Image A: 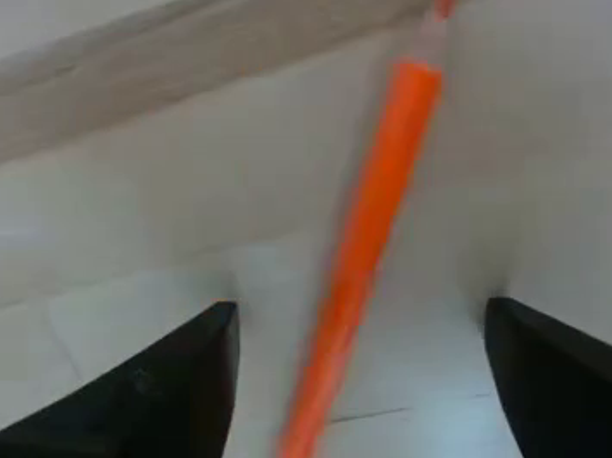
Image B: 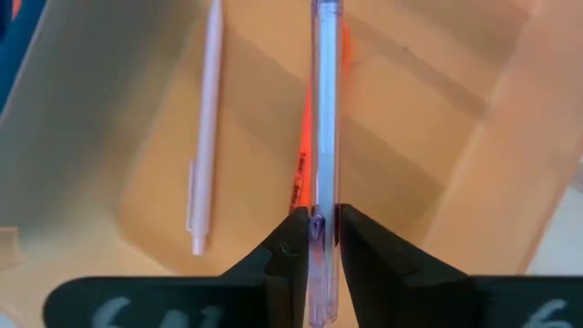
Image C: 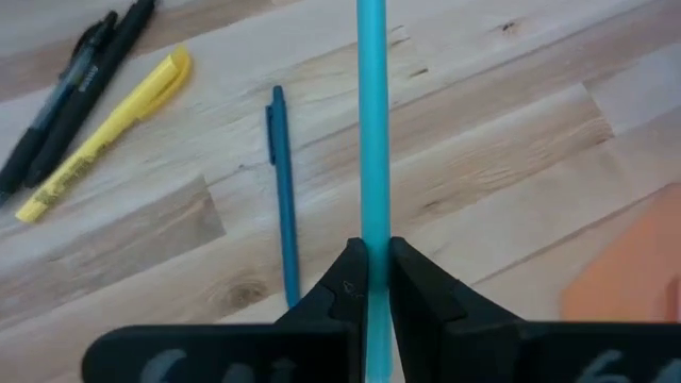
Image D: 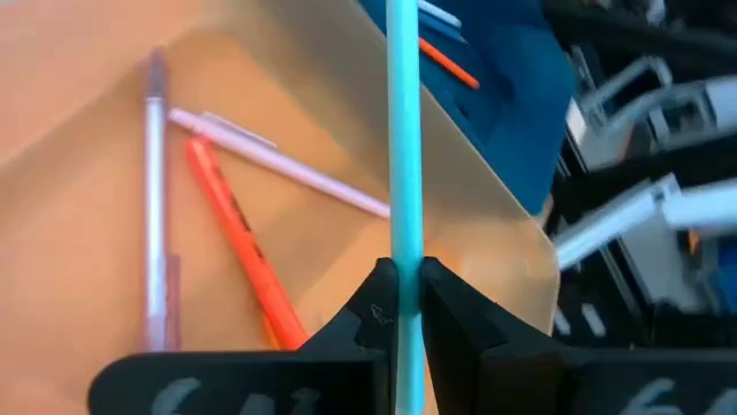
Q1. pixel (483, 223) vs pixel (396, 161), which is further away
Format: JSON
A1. {"result": "pixel (483, 223)"}

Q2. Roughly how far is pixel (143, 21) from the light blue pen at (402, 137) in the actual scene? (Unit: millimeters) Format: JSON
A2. {"result_mm": 150}

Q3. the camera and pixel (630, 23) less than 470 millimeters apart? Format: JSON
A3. {"result": true}

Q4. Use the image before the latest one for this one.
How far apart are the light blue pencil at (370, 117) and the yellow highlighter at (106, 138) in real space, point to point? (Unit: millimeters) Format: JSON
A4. {"result_mm": 183}

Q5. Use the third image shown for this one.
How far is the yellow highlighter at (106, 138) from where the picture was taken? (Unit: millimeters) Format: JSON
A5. {"result_mm": 205}

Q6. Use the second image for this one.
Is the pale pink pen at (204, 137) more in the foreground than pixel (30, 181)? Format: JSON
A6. {"result": true}

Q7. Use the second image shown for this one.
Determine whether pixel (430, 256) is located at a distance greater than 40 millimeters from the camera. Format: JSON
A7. {"result": true}

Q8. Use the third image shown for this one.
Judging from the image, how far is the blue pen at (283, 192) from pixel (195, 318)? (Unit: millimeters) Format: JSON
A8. {"result_mm": 88}

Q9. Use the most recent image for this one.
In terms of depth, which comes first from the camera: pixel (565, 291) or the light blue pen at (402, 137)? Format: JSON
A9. {"result": "light blue pen at (402, 137)"}

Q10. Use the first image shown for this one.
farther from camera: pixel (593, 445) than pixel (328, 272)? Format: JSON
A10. {"result": false}

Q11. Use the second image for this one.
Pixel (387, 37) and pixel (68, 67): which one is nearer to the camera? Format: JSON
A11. {"result": "pixel (387, 37)"}

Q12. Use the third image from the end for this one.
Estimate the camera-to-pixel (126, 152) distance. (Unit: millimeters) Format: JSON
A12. {"result_mm": 180}

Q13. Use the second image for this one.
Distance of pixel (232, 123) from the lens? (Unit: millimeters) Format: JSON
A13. {"result_mm": 166}

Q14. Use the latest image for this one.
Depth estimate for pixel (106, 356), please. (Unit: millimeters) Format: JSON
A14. {"result_mm": 137}

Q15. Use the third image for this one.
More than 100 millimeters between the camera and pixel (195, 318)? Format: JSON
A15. {"result": true}

